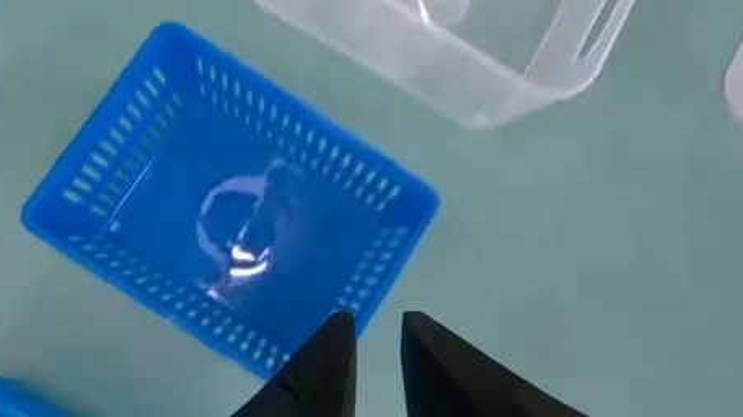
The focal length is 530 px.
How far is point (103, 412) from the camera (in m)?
0.277
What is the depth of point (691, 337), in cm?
32.3
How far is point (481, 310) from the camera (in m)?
0.309
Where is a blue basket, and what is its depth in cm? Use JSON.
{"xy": [214, 197], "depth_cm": 29.1}
